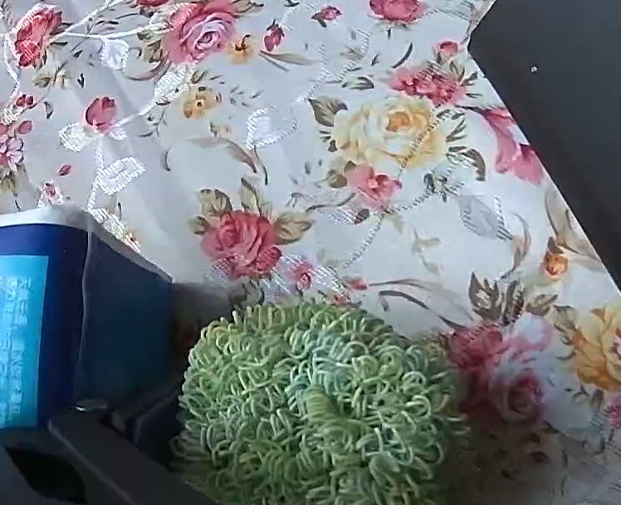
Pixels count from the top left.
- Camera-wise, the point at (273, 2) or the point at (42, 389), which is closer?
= point at (42, 389)
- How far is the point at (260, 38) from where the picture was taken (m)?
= 0.186
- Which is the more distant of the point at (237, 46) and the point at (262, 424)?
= point at (237, 46)
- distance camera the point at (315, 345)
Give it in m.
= 0.116
